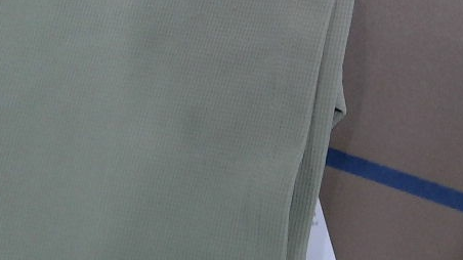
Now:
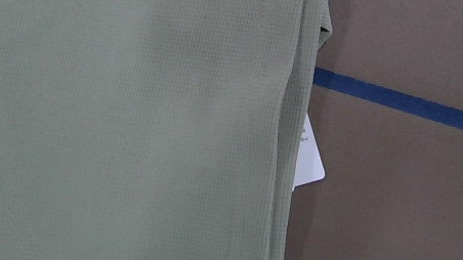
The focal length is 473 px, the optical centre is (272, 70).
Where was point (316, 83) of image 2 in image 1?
[328, 165]
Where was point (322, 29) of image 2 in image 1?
[336, 109]
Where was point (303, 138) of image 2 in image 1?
[314, 223]
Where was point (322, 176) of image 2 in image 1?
out of view
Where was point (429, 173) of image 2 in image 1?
out of view
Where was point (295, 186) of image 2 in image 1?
out of view
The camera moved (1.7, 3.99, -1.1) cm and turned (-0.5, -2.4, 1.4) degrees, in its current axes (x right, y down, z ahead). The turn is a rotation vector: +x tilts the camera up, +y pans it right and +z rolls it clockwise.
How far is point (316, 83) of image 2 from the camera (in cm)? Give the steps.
Same point in image 1: (328, 165)
Lens distortion: small
With the camera's turn undone = (328, 165) rotated by (0.5, 2.4, -1.4) degrees = (350, 160)
Shift in y = 160 - 83 = 77 px
Pixels from centre = 160 - 70 = 90 px
Depth = (focal length × move down - pixels from centre × move ahead) / shift = (473 × 3.99 - 90 × (-1.1)) / 77 = (1887.27 - (-99)) / 77 = 1986.27 / 77 = 25.8 cm
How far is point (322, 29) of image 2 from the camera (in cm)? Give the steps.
Same point in image 1: (336, 109)
Lens distortion: small
With the camera's turn undone = (336, 109) rotated by (0.5, 2.4, -1.4) degrees = (357, 103)
Shift in y = 103 - 29 = 74 px
Pixels from centre = 103 - 70 = 33 px
Depth = (focal length × move down - pixels from centre × move ahead) / shift = (473 × 3.99 - 33 × (-1.1)) / 74 = (1887.27 - (-36.3)) / 74 = 1923.57 / 74 = 26.0 cm
